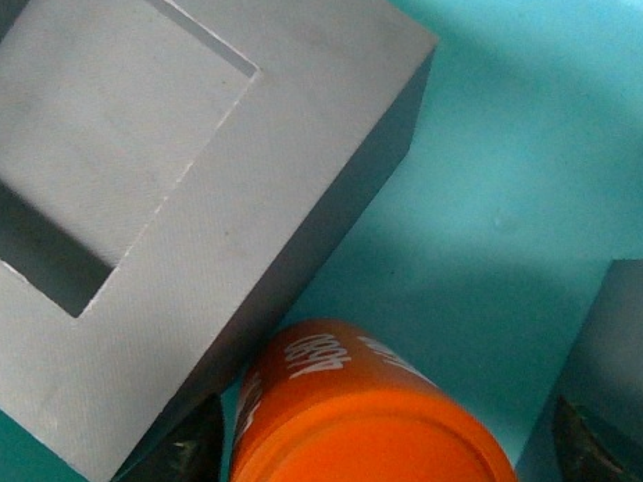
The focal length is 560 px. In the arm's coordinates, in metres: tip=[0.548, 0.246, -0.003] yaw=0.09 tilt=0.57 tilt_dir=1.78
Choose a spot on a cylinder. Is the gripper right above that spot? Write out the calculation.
Cylinder: at (367, 478)
Where the gripper would land: (376, 408)
Error right in the image ~ -0.001 m
Error up in the image ~ -0.004 m
Image right, in the arm's axes = (cos(yaw), sin(yaw)) = (cos(0.09), sin(0.09)) = (0.996, 0.090)
Image up, in the arm's axes = (-sin(yaw), cos(yaw)) = (-0.090, 0.996)
Move = error right * image right + error up * image up = -0.001 * (0.996, 0.090) + (-0.004) * (-0.090, 0.996) = (-0.001, -0.004) m
Target = tip + move = (0.548, 0.246) + (-0.001, -0.004) = (0.547, 0.242) m
Length of the move = sqrt((-0.001)**2 + (-0.004)**2) = 0.004 m
Lined up (within 0.02 m)? 0.004 < 0.02, so yes
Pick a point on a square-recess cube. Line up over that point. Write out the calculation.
Square-recess cube: at (97, 181)
Where the gripper would land: (376, 408)
Error right in the image ~ -0.051 m
Error up in the image ~ 0.040 m
Image right, in the arm's axes = (cos(yaw), sin(yaw)) = (cos(0.09), sin(0.09)) = (0.996, 0.090)
Image up, in the arm's axes = (-sin(yaw), cos(yaw)) = (-0.090, 0.996)
Move = error right * image right + error up * image up = -0.051 * (0.996, 0.090) + 0.040 * (-0.090, 0.996) = (-0.054, 0.035) m
Target = tip + move = (0.548, 0.246) + (-0.054, 0.035) = (0.494, 0.281) m
Length of the move = sqrt((-0.054)**2 + 0.035**2) = 0.064 m
Already lined up (within 0.02 m)? 0.064 >= 0.02, so no
